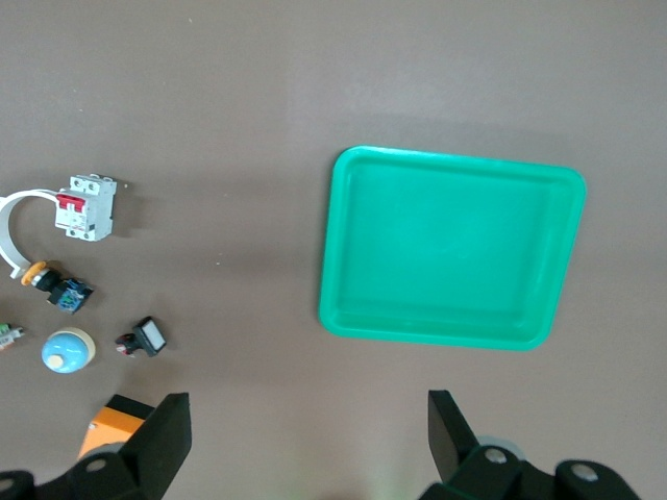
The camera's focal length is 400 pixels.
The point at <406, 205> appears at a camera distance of 0.550 m.
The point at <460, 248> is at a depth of 0.567 m.
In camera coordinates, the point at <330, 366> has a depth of 0.614 m.
